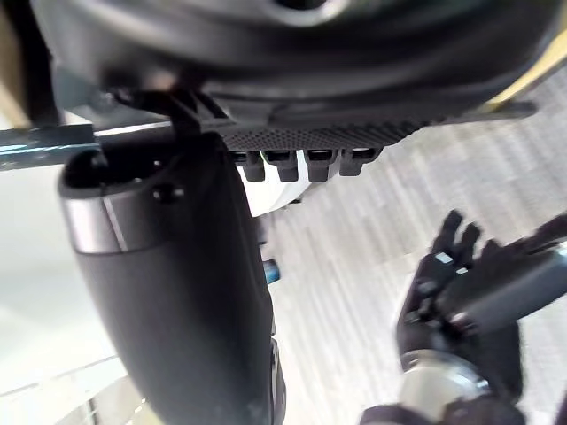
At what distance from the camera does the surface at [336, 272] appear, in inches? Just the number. 51.0
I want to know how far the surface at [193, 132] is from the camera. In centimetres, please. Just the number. 5.7
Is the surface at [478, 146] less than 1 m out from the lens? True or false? True.
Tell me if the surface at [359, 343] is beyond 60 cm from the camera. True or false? True.
